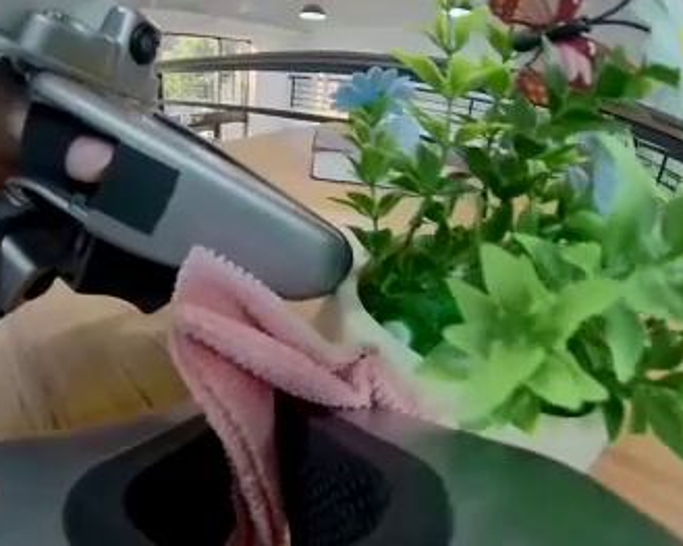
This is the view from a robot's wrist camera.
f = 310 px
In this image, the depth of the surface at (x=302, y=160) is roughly 0.488m.
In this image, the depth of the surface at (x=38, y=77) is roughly 0.054m.
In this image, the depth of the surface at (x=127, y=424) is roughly 0.070m.
